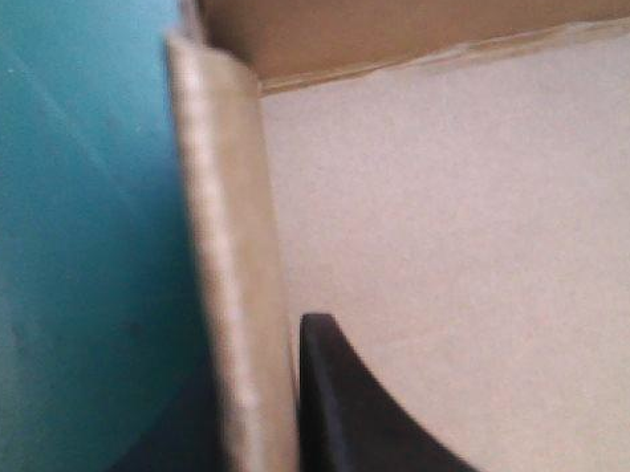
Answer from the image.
How far does the camera sit from point (23, 333)? Answer: The camera is separated from point (23, 333) by 162 millimeters.
i need the depth for point (157, 355) Answer: The estimated depth of point (157, 355) from the camera is 167 millimeters.
Could you estimate how far point (44, 378) is from the camera? Answer: The distance between the camera and point (44, 378) comes out to 164 millimeters.
Point (138, 102) — depth? Answer: Point (138, 102) has a depth from the camera of 160 millimeters.
What's the depth to point (55, 456)? Answer: In camera coordinates, point (55, 456) has a depth of 166 millimeters.
Give me the range from the camera to point (135, 432). Answer: The scene depth at point (135, 432) is 168 millimeters.
What depth does the camera see point (85, 19) at? Answer: From the viewpoint of this photo, point (85, 19) is 156 millimeters away.
